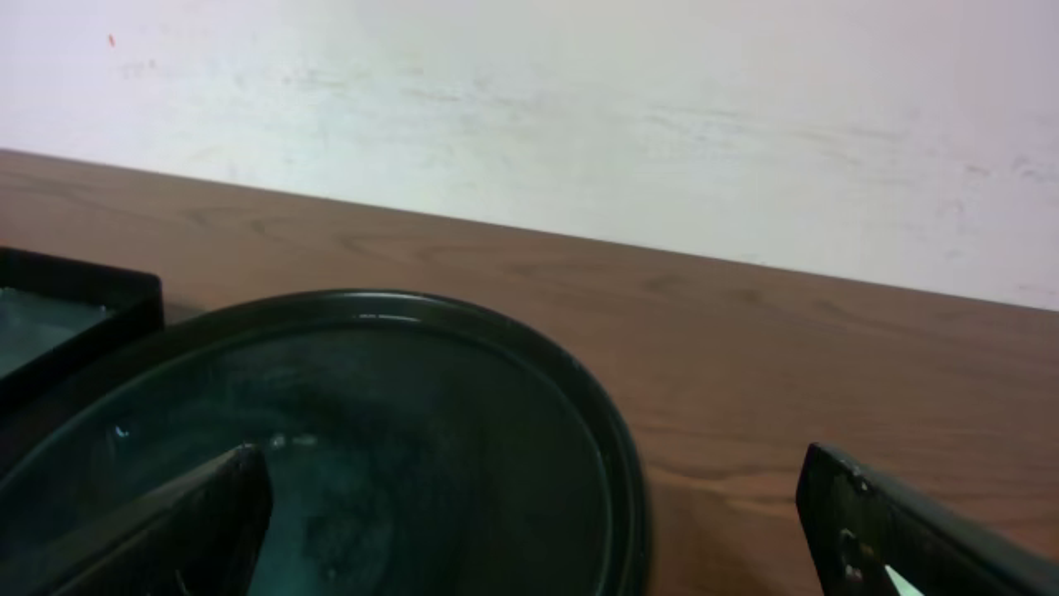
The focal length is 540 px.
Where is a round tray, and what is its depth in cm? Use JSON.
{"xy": [436, 427], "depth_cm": 33.7}
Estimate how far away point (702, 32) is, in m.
0.497
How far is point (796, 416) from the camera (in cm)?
36.9
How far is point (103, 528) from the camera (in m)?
0.063
